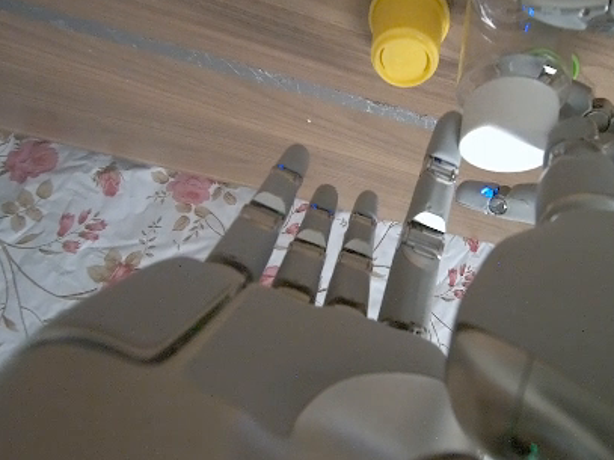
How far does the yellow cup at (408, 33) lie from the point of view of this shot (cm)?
Around 19.2 cm.
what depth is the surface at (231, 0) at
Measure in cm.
That's 24.8 cm.
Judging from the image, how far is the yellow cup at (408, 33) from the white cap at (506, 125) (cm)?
About 10.7 cm, straight-line.
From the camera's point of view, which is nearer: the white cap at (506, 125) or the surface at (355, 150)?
The closer one is the white cap at (506, 125).
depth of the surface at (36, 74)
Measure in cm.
About 39.4 cm.
